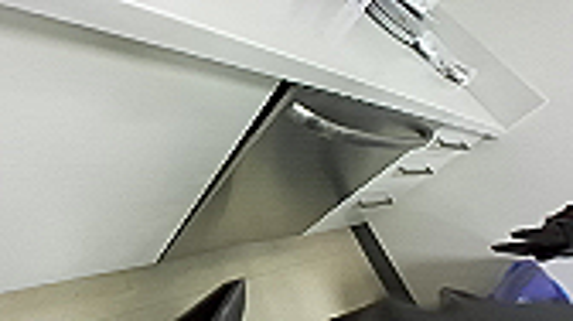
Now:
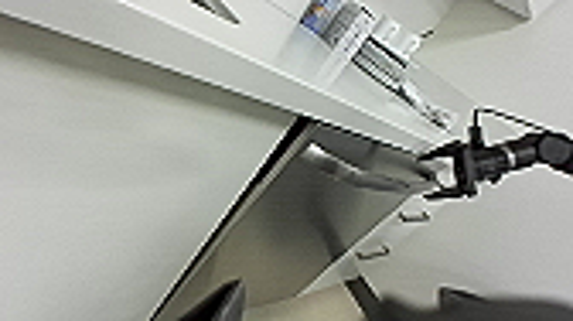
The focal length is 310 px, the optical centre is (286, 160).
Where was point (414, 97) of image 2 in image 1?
[429, 53]
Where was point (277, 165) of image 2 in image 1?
[268, 121]
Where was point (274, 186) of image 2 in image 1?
[266, 138]
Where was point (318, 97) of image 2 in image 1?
[297, 64]
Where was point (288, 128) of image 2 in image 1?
[275, 89]
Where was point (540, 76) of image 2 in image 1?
[570, 30]
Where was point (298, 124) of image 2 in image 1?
[284, 85]
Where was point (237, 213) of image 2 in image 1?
[236, 160]
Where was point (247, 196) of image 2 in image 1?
[244, 146]
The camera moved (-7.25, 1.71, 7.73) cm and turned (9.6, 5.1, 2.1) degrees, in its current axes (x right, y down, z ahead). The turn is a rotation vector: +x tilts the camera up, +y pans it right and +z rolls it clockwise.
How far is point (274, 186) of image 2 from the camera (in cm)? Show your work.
Match in image 1: (266, 138)
Lens distortion: small
Corrected for the turn = (266, 138) rotated by (-9.6, -5.1, -2.1) degrees = (238, 191)
Parallax in x = 238 − 274 = -36 px
Pixels from centre = 238 − 286 = -48 px
Depth = (focal length × move right − pixels from centre × move ahead) ÷ parallax = (310 × (-7.25) − (-48) × 7.73) ÷ (-36) = (-2247.5 − (-371.04)) ÷ (-36) = -1876.46 ÷ (-36) = 52.1 cm
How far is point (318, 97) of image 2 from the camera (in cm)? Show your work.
Match in image 1: (297, 64)
Lens distortion: small
Corrected for the turn = (297, 64) rotated by (-9.6, -5.1, -2.1) degrees = (267, 119)
Parallax in x = 267 − 318 = -51 px
Pixels from centre = 267 − 286 = -19 px
Depth = (focal length × move right − pixels from centre × move ahead) ÷ parallax = (310 × (-7.25) − (-19) × 7.73) ÷ (-51) = (-2247.5 − (-146.87)) ÷ (-51) = -2100.63 ÷ (-51) = 41.2 cm
